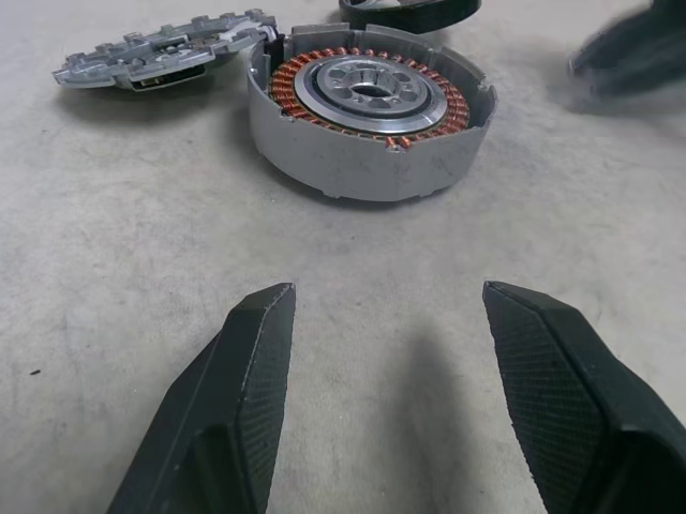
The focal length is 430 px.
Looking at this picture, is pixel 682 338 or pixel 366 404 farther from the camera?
pixel 682 338

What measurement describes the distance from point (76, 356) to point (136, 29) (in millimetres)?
159

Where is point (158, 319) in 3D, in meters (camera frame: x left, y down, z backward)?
(0.040, 0.013, -0.093)

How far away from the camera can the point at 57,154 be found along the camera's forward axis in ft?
0.413

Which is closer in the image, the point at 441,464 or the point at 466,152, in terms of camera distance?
the point at 441,464

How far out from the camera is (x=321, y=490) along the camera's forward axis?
7.2 cm

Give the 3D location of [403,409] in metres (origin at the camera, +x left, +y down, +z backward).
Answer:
(-0.013, 0.030, -0.086)

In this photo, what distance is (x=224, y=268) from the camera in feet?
0.348

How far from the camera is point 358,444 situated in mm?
80

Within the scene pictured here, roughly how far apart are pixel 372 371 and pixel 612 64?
0.164 m

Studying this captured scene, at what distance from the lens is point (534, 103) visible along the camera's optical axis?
18.2cm

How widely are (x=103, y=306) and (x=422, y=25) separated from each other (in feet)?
0.530

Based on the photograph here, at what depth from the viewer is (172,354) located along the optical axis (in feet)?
0.278

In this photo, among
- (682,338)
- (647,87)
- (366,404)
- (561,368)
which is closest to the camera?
(561,368)

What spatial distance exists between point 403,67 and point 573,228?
78 millimetres

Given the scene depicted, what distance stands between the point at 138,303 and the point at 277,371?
0.119 ft

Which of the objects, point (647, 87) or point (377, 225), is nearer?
point (377, 225)

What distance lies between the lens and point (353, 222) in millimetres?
123

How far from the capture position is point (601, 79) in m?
0.173

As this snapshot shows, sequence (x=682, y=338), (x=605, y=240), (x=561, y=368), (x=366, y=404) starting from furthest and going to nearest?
(x=605, y=240), (x=682, y=338), (x=366, y=404), (x=561, y=368)

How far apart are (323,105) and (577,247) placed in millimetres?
88

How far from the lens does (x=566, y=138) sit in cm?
16.6

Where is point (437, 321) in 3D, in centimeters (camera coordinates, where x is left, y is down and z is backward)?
(-2.3, 1.4, -10.2)
